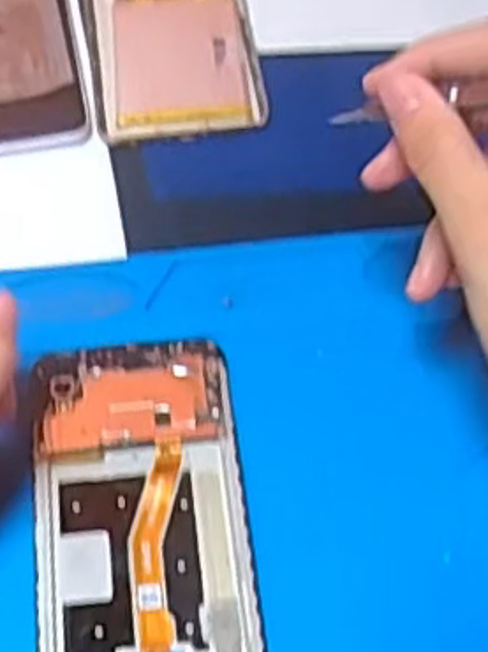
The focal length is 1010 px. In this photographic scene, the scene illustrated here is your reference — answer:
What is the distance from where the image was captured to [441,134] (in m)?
0.29

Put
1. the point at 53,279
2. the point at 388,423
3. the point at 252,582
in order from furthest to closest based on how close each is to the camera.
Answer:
the point at 53,279 → the point at 388,423 → the point at 252,582

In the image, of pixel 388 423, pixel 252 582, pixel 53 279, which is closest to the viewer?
pixel 252 582

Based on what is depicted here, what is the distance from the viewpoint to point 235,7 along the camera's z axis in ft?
1.65

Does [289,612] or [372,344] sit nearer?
[289,612]

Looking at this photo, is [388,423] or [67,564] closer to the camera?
[67,564]

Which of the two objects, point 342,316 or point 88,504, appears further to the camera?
point 342,316

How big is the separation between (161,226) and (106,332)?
0.210 ft

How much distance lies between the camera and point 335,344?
0.38 meters

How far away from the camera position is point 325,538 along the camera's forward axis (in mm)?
336

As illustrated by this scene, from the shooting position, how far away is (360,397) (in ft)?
1.21

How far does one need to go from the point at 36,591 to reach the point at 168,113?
8.95 inches

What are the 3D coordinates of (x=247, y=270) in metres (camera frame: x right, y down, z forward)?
(0.001, -0.021, 0.405)

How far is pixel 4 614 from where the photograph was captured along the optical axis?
0.31 metres

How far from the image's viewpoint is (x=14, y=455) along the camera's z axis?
1.136 ft

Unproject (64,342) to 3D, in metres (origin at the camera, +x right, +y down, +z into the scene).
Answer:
(-0.067, 0.006, 0.373)

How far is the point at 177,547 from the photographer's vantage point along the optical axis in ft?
1.07

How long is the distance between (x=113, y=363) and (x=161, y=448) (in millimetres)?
40

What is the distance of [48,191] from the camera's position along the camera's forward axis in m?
0.43

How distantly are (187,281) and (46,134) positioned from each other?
0.338ft

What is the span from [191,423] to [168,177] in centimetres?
12.7

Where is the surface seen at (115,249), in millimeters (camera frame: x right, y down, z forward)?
(-53, -30, 415)

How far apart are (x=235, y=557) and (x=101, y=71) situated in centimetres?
24.6
